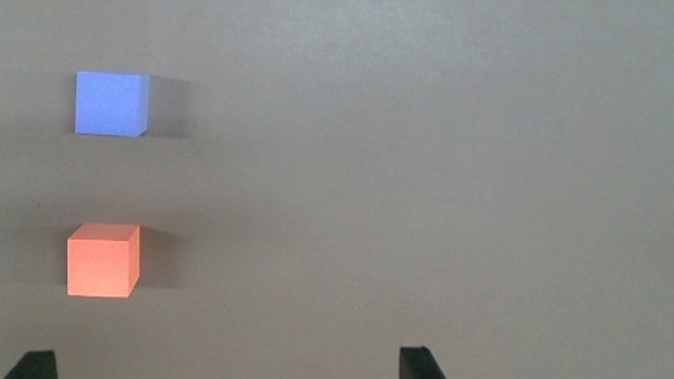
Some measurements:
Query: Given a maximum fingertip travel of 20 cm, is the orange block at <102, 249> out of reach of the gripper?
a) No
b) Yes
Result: b
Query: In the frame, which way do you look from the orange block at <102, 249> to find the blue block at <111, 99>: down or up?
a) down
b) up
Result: b
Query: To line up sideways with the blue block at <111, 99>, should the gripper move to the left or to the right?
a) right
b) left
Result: b
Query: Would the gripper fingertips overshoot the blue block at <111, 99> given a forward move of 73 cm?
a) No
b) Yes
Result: b
